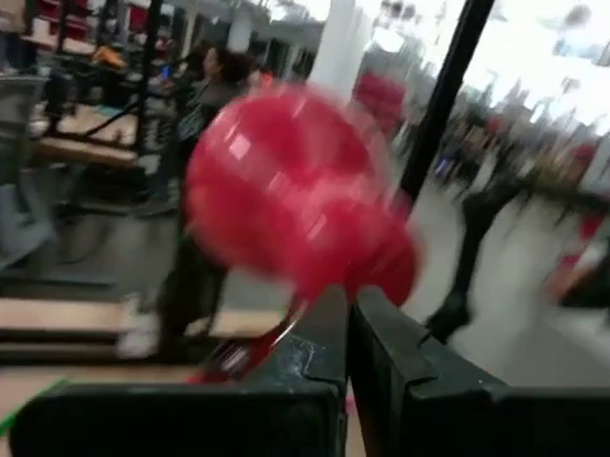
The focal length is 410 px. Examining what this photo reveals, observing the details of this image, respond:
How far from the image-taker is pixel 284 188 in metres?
0.180

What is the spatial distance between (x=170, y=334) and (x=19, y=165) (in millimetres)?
1165

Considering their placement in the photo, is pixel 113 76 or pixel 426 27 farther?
pixel 426 27

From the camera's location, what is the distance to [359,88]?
4.724 metres

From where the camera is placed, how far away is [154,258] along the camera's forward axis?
8.573 ft

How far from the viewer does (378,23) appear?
176.37 inches

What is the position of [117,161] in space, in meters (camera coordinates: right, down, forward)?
(-0.876, -0.312, 1.939)

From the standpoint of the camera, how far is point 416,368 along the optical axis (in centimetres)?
6.2

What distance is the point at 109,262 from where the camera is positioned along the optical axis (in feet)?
7.987

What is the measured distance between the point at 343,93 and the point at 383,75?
48.0 cm

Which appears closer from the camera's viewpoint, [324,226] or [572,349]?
[324,226]

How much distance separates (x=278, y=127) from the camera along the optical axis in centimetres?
19.3

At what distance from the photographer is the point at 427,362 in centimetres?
6.4

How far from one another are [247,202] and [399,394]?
0.138 m

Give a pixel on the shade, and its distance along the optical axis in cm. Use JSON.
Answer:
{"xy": [299, 191], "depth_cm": 17.5}

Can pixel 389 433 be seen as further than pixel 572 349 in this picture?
No

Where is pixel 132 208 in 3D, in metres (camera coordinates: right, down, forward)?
(-1.306, -0.149, 3.147)

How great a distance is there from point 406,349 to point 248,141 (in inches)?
5.71
